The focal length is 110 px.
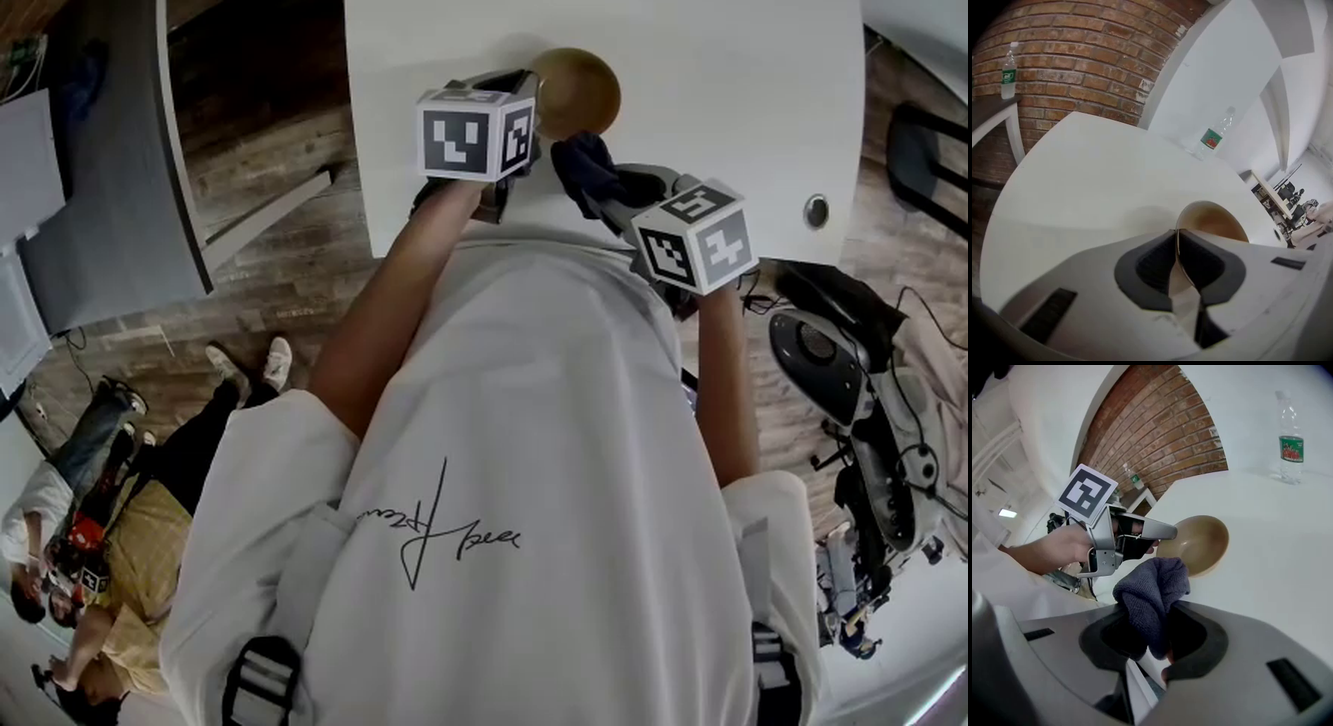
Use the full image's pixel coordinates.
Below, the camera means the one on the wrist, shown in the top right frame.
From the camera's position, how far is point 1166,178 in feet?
0.702

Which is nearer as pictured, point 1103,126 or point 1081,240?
point 1081,240

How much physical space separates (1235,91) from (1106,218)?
56.1cm

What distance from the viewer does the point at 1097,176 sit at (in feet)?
0.500

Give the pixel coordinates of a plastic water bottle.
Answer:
(1214, 138)

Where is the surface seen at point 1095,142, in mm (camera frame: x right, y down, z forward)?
(-116, -74, 200)

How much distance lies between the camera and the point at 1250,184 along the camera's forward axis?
1334 mm

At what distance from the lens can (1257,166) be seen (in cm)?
106.9

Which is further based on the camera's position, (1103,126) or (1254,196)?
(1254,196)

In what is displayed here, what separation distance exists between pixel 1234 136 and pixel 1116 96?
85.0cm

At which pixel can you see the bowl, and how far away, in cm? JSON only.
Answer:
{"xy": [1214, 219], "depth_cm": 13.4}

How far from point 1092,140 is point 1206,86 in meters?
0.382

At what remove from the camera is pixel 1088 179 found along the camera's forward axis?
14.1 cm

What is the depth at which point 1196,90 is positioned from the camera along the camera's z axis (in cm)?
26.7

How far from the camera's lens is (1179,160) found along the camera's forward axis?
295 millimetres

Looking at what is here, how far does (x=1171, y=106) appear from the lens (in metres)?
0.304

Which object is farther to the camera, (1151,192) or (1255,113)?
(1255,113)

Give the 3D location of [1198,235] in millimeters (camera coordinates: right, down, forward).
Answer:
(40, 52, 85)

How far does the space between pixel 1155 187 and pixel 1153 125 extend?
26.0 cm
